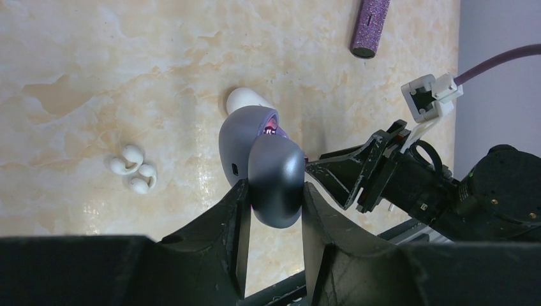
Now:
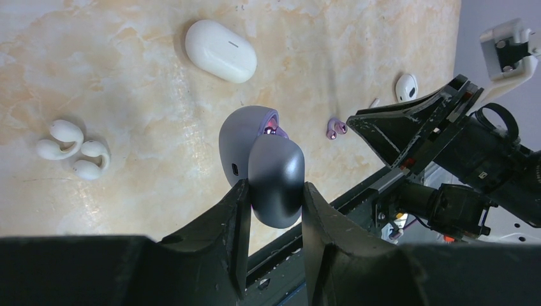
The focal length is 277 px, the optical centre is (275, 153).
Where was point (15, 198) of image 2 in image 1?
[85, 200]
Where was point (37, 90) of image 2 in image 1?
[121, 123]
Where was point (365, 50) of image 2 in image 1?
[369, 123]
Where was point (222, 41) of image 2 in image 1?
[254, 103]
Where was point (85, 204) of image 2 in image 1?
[130, 214]
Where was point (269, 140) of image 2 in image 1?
moved
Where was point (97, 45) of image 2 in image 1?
[166, 97]
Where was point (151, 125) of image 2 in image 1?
[191, 160]
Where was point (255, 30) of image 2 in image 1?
[279, 98]
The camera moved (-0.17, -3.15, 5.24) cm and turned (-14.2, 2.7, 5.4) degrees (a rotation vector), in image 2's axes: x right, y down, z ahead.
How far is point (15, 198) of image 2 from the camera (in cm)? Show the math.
Match in image 1: (85, 200)
Lens distortion: small
With the camera's turn undone = (85, 200) rotated by (14.2, -2.7, -5.4) degrees = (71, 150)
Parallax in x = 71 − 15 = 56 px
Pixels from centre = 71 − 275 = -204 px
Depth = (focal length × move right − pixels from centre × move ahead) / parallax = (277 × (-0.17) − (-204) × 5.24) / 56 = (-47.09 − (-1068.96)) / 56 = 1021.87 / 56 = 18.2 cm
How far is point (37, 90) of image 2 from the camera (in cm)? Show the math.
Match in image 1: (121, 123)
Lens distortion: small
With the camera's turn undone = (121, 123) rotated by (14.2, -2.7, -5.4) degrees = (89, 65)
Parallax in x = 89 − 37 = 52 px
Pixels from centre = 89 − 275 = -186 px
Depth = (focal length × move right − pixels from centre × move ahead) / parallax = (277 × (-0.17) − (-186) × 5.24) / 52 = (-47.09 − (-974.64)) / 52 = 927.55 / 52 = 17.8 cm
